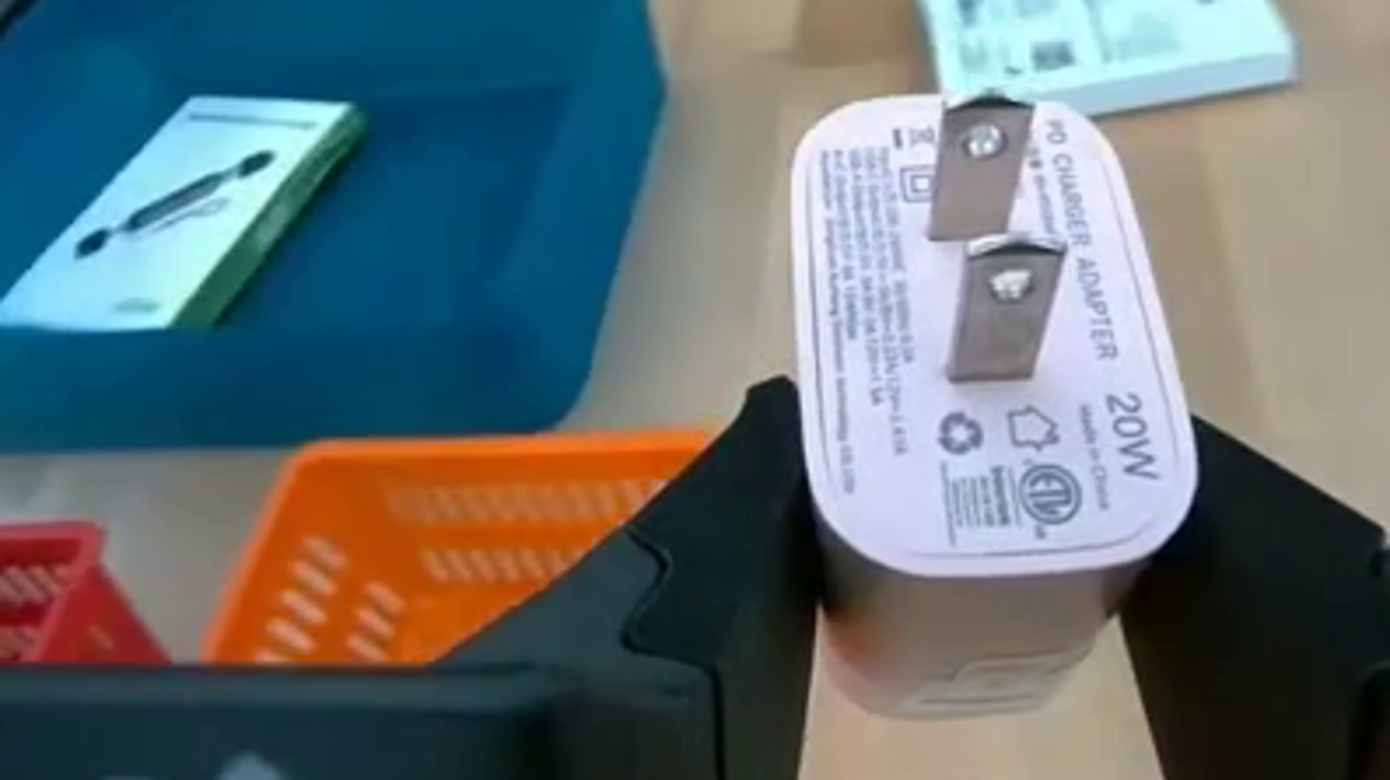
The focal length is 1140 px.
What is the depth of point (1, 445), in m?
0.367
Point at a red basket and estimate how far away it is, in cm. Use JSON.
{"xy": [57, 582], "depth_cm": 28.2}
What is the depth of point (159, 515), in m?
0.345
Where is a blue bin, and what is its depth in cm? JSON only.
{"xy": [407, 365], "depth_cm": 30.5}
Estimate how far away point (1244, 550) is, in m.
0.072
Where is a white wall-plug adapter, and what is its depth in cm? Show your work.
Position in the image: (999, 442)
Edge pixels: (804, 420), (1176, 379)
Size in pixels = sqrt((1176 - 804)^2 + (420 - 379)^2) = 374 px
Real size ≈ 2.7 cm
Distance from the camera = focal length * real size / size in pixels = 1140 * 2.7 / 374 = 8.2 cm
